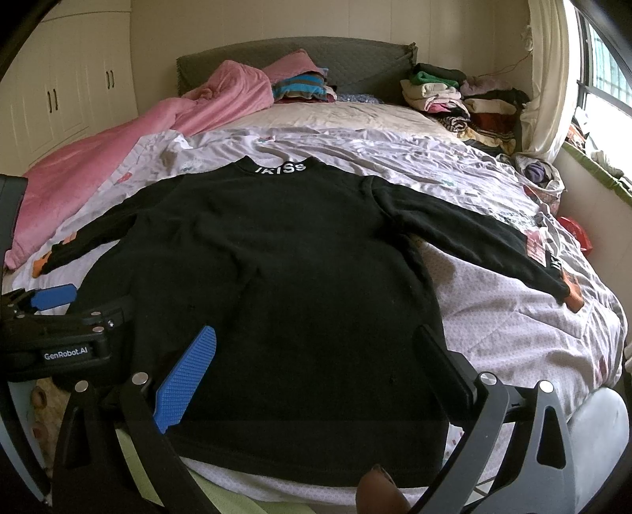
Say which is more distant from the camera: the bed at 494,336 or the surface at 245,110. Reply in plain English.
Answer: Ranking the bed at 494,336 and the surface at 245,110 by depth, the farther comes out as the surface at 245,110.
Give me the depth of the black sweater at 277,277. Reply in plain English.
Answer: The z-distance from the camera to the black sweater at 277,277 is 23.6 cm.
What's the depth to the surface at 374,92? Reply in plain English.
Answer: The z-distance from the camera to the surface at 374,92 is 164.8 cm.
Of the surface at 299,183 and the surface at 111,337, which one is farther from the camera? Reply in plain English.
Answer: Of the pair the surface at 111,337 and the surface at 299,183, the one farther out is the surface at 299,183.
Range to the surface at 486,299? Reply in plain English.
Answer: The distance from the camera to the surface at 486,299 is 19.8 cm.
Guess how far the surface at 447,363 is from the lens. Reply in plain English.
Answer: The estimated depth of the surface at 447,363 from the camera is 7.5 cm.
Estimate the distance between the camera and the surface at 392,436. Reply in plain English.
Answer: The estimated depth of the surface at 392,436 from the camera is 13.1 cm.
